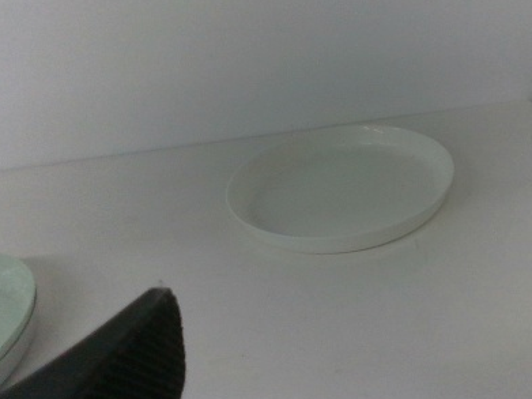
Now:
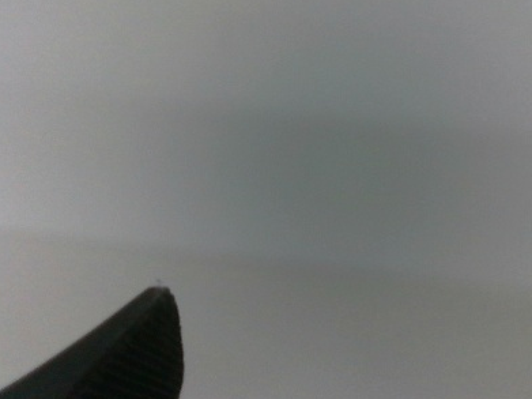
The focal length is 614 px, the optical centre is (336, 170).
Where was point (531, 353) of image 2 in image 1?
[451, 132]
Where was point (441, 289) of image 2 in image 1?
[353, 103]
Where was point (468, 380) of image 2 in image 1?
[392, 160]
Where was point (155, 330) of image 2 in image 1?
on the gripper
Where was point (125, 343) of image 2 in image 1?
on the gripper
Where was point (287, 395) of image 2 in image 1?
[208, 208]
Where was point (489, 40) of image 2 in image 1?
out of view
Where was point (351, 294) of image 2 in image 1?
[265, 131]
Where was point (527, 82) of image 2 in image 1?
out of view
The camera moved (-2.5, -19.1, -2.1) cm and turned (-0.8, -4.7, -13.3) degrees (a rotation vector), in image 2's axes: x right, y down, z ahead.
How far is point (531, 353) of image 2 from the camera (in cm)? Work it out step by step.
Match in image 1: (451, 132)
Lens distortion: small
With the camera's turn undone = (451, 132) rotated by (0.8, 4.7, 13.3) degrees = (511, 157)
Parallax in y = 157 - 353 = -196 px
Pixels from centre = 157 - 170 = -13 px
Depth = (focal length * move down - pixels from centre * move ahead) / parallax = (614 * (-19.1) - (-13) * (-2.1)) / (-196) = (-11727.4 - 27.3) / (-196) = -11754.7 / (-196) = 60.0 cm
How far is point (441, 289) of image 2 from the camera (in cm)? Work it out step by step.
Match in image 1: (353, 103)
Lens distortion: small
With the camera's turn undone = (353, 103) rotated by (0.8, 4.7, 13.3) degrees = (419, 106)
Parallax in y = 106 - 289 = -183 px
Pixels from centre = 106 - 170 = -64 px
Depth = (focal length * move down - pixels from centre * move ahead) / parallax = (614 * (-19.1) - (-64) * (-2.1)) / (-183) = (-11727.4 - 134.4) / (-183) = -11861.8 / (-183) = 64.8 cm
